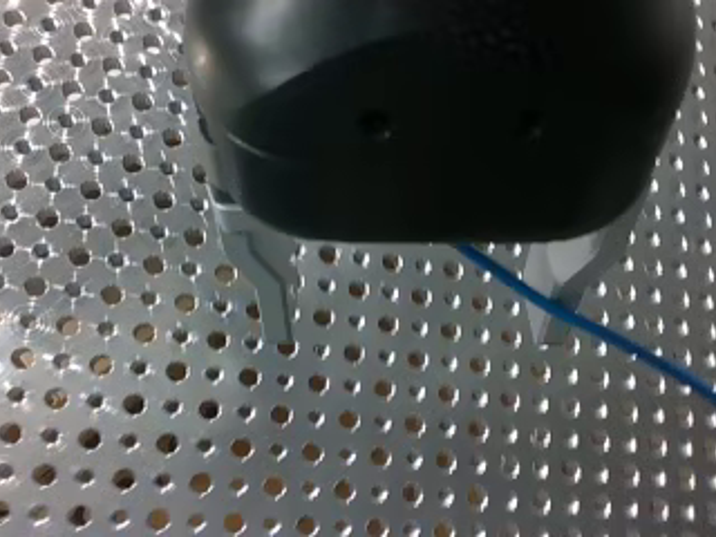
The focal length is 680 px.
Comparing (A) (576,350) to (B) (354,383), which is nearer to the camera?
(B) (354,383)

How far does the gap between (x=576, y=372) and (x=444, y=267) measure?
7.6 cm

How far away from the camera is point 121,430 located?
26.2 cm

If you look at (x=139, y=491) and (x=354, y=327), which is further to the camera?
(x=354, y=327)

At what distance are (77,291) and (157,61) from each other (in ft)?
0.348

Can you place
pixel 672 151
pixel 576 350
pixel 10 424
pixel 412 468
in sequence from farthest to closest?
pixel 672 151 → pixel 576 350 → pixel 412 468 → pixel 10 424

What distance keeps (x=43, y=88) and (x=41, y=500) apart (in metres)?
0.165

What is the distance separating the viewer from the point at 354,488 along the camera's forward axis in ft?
0.900

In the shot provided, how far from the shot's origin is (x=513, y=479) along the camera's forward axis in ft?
0.944

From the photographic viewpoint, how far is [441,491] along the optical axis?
0.283 meters

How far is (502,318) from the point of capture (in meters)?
0.303

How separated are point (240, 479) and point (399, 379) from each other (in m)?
0.077

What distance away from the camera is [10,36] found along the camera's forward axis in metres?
0.290

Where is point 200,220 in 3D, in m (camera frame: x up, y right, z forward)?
(0.020, -0.066, 0.287)

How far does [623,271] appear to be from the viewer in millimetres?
321

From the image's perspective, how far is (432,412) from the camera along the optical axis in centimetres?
28.8

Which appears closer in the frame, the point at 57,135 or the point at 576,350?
the point at 57,135

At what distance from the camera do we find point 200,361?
27.3 cm

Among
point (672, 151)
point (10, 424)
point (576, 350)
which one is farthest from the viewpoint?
point (672, 151)

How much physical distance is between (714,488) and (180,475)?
235 millimetres

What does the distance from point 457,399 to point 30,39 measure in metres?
0.237

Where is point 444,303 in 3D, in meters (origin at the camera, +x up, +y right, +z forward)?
(-0.015, 0.038, 0.300)

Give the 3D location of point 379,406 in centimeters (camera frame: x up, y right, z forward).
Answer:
(-5.8, 0.9, 28.4)
